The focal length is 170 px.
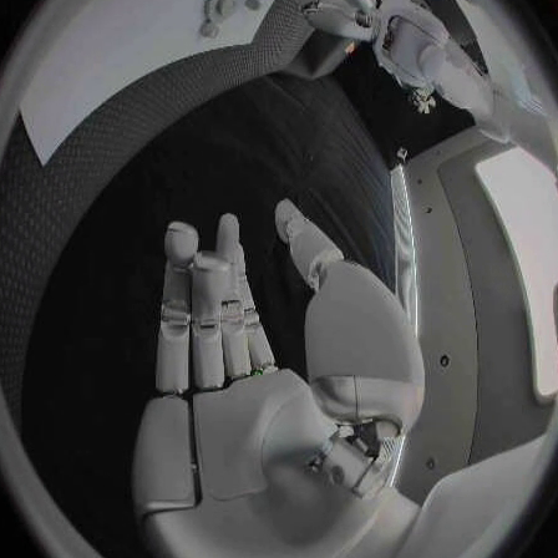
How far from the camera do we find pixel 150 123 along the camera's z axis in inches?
6.54

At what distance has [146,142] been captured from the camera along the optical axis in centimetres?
18.6

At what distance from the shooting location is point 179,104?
196mm

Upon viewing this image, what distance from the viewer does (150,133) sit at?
0.595 feet
